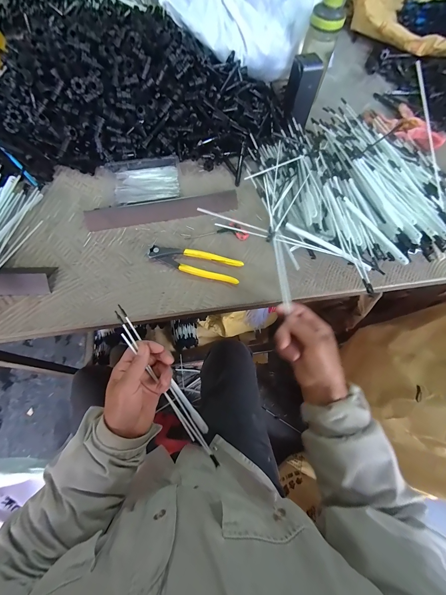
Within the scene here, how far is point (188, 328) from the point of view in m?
1.014

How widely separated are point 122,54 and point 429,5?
911mm

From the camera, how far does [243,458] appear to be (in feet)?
1.593

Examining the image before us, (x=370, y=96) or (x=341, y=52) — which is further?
(x=341, y=52)

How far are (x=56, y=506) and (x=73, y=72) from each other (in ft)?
2.354

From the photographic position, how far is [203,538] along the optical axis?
207 millimetres

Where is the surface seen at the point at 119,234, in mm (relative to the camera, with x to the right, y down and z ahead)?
(-193, -116, 458)

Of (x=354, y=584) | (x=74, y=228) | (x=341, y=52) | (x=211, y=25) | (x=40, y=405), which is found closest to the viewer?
(x=354, y=584)

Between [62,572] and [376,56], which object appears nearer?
[62,572]

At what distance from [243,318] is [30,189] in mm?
731

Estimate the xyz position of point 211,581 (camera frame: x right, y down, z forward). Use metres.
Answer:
(-0.008, 0.199, 0.173)

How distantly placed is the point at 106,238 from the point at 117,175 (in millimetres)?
155

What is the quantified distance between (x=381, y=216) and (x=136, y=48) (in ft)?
1.907

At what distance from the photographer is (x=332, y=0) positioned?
501mm

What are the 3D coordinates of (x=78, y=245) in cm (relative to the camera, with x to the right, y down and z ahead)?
(-26.0, -9.4, 44.4)

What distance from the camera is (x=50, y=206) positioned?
0.477 m

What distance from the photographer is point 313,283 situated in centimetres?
43.8

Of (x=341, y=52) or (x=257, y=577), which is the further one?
(x=341, y=52)

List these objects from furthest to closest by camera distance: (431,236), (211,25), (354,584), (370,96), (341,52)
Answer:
(341,52) → (370,96) → (211,25) → (431,236) → (354,584)

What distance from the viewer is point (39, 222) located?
459mm

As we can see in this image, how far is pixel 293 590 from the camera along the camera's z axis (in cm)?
16.3

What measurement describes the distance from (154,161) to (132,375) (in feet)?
1.428

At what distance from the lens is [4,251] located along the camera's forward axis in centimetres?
39.9
